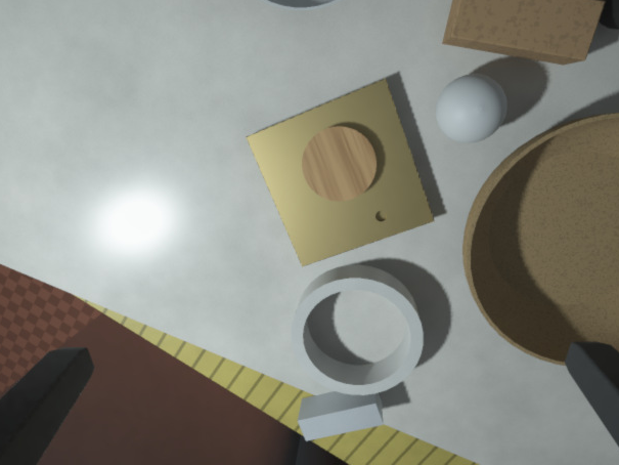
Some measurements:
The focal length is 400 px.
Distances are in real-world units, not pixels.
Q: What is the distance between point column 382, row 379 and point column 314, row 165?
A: approx. 162 millimetres
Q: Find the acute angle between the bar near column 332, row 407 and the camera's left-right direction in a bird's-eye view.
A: approx. 20 deg
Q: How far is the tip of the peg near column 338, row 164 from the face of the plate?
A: approx. 6 millimetres
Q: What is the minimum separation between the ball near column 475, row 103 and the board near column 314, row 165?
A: approx. 21 millimetres
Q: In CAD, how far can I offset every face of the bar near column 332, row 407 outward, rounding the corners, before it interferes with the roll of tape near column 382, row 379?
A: approx. 8 millimetres
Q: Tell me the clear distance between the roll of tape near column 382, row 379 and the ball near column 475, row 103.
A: approx. 103 millimetres
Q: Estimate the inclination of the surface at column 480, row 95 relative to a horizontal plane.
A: approx. 22 deg
